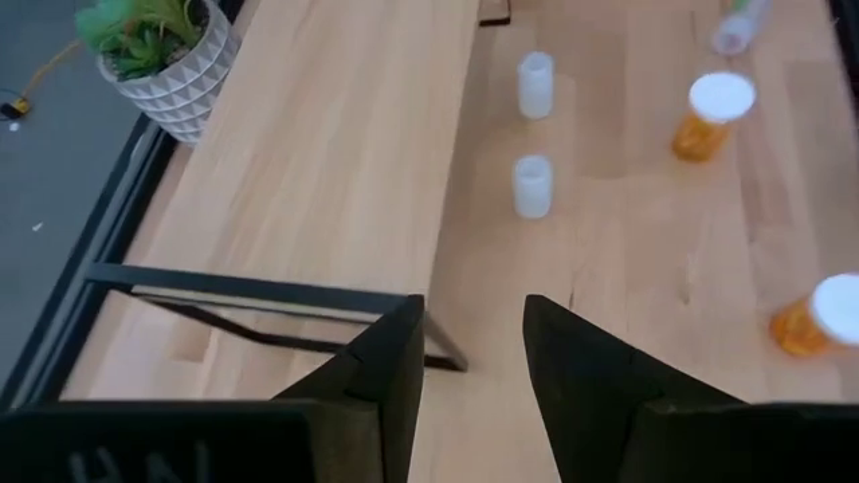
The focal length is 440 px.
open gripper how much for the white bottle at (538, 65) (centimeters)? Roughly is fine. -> 3 centimeters
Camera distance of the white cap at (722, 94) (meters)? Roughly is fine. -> 0.34 meters
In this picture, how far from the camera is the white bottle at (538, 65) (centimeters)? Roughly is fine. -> 40 centimeters
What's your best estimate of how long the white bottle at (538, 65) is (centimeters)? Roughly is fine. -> 6 centimeters
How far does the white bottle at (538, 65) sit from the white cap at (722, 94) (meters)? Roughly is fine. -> 0.15 meters
